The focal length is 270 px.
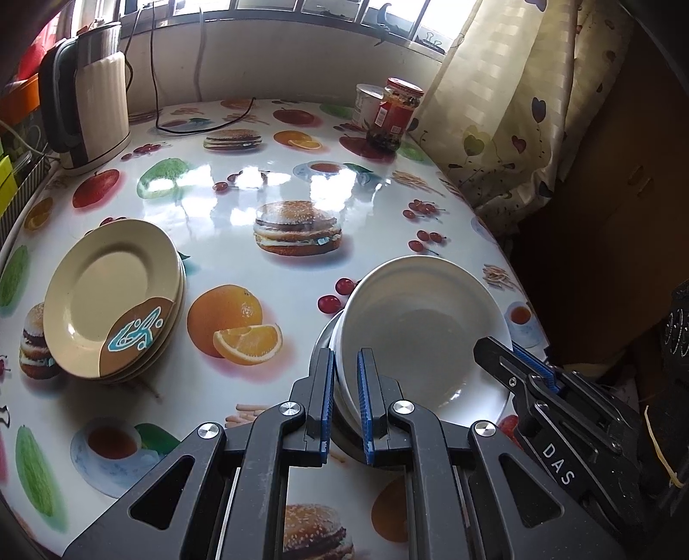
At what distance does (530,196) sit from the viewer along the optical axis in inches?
19.95

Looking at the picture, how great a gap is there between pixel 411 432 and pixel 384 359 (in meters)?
0.086

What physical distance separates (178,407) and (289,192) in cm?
25.8

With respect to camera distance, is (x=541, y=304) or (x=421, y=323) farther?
(x=541, y=304)

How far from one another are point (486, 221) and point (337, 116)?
0.429 metres

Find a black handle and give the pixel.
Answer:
[59, 97]

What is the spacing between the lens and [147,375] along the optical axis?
15.5 cm

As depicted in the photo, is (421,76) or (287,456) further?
(421,76)

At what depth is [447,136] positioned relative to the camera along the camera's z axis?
0.510 metres

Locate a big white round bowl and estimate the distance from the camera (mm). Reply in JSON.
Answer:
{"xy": [424, 332], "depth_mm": 159}

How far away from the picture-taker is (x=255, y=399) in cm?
17.4

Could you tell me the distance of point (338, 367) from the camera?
10.9 centimetres

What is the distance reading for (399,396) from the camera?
0.085 m

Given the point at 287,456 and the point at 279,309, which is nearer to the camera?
the point at 287,456

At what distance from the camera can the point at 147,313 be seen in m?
0.153

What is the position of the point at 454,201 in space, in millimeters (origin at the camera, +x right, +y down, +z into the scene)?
(188, -146, 398)

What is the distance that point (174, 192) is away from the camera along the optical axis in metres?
0.254

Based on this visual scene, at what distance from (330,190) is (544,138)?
0.542m

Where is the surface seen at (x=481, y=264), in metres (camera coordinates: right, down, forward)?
(0.190, -0.034, 0.327)
